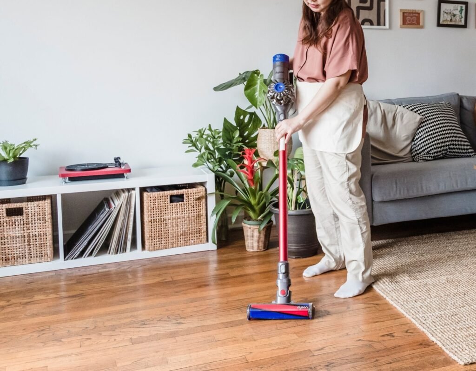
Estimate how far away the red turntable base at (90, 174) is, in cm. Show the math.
Opposite edges: (58, 174), (131, 170)
Physical span ≈ 37.2 cm
Span in the image = √((131 - 58)² + (174 - 170)²) = 73 px
Focal length ≈ 500 px
Depth = focal length · physical span / span in the image = 500 · 37.2 / 73 = 254.8 cm
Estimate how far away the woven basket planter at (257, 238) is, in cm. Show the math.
Opposite edges: (256, 222), (256, 251)
Physical span ≈ 16.0 cm
Span in the image = 251 - 222 = 29 px
Depth = focal length · physical span / span in the image = 500 · 16.0 / 29 = 275.9 cm
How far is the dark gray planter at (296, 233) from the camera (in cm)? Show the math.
Opposite edges: (276, 201), (297, 258)
Physical span ≈ 30.9 cm
Span in the image = √((297 - 276)² + (258 - 201)²) = 61 px
Depth = focal length · physical span / span in the image = 500 · 30.9 / 61 = 253.3 cm
